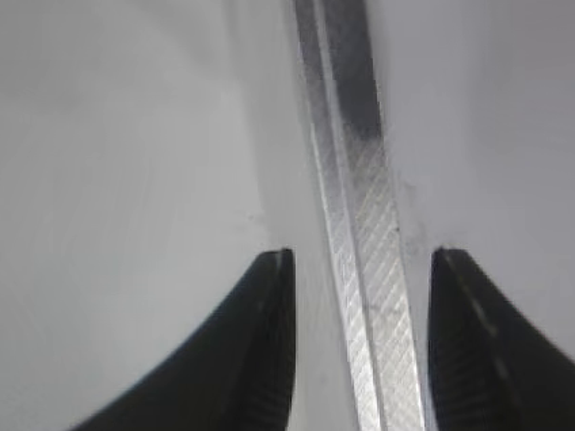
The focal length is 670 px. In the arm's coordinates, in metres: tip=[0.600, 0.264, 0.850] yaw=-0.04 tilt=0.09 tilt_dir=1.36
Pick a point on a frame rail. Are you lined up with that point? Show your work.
Frame rail: at (351, 227)
Where the gripper would land: (360, 212)
Gap right in the image ≈ -0.002 m
Gap up in the image ≈ -0.003 m
Image right, in the arm's axes = (cos(yaw), sin(yaw)) = (cos(-0.04), sin(-0.04)) = (0.999, -0.040)
Image up, in the arm's axes = (-sin(yaw), cos(yaw)) = (0.040, 0.999)
Move = gap right × image right + gap up × image up = -0.002 × (0.999, -0.040) + (-0.003) × (0.040, 0.999) = (-0.002, -0.003) m
New position = tip + move = (0.600, 0.264) + (-0.002, -0.003) = (0.598, 0.261) m
Distance to move = √((-0.002)² + (-0.003)²) = 0.004 m
Lined up (within 0.02 m)? 0.004 < 0.02, so yes
